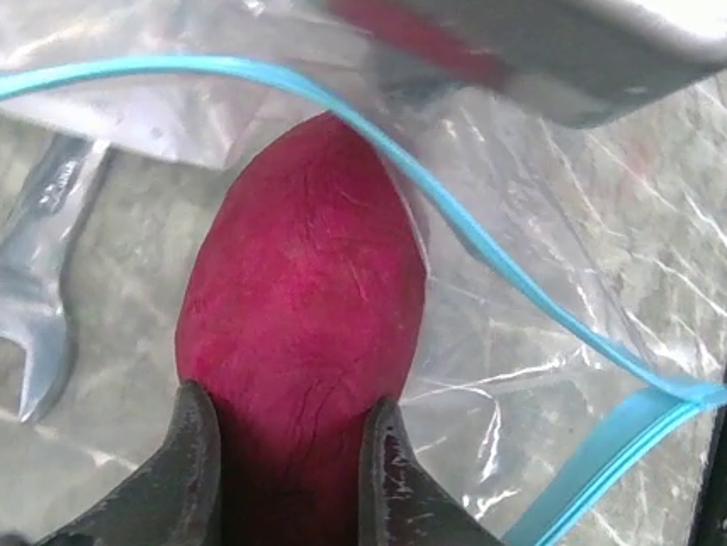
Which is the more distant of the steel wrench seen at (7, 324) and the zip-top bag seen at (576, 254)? the zip-top bag
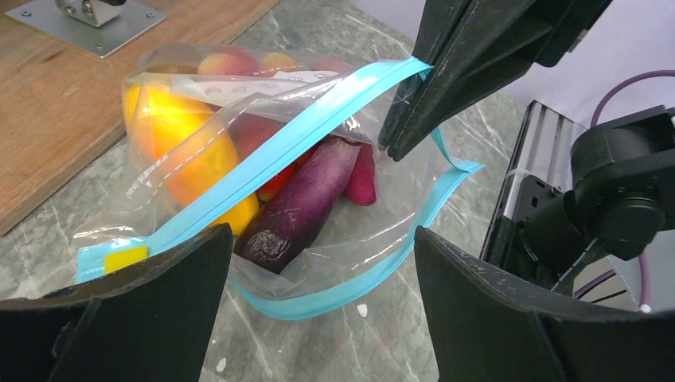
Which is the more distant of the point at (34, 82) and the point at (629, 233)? the point at (34, 82)
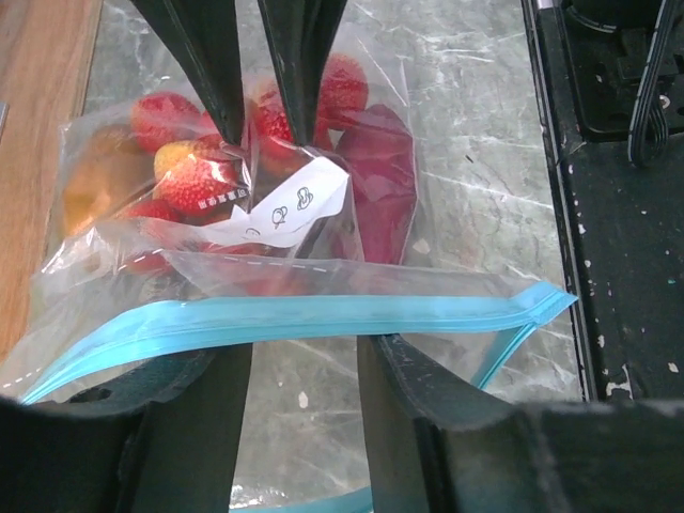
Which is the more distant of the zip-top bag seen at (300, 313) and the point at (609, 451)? the zip-top bag seen at (300, 313)
